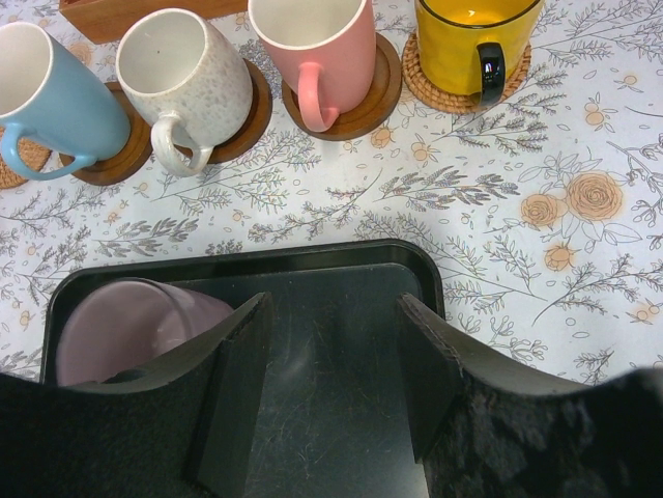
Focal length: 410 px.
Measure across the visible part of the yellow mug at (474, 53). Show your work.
Actual size ~ 7.5 cm
Endpoints: (420, 53), (522, 53)
Size in the image = 522 - 420 = 102 px
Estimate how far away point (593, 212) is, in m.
0.305
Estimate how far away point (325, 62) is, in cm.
26.9
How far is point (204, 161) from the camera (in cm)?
34.3
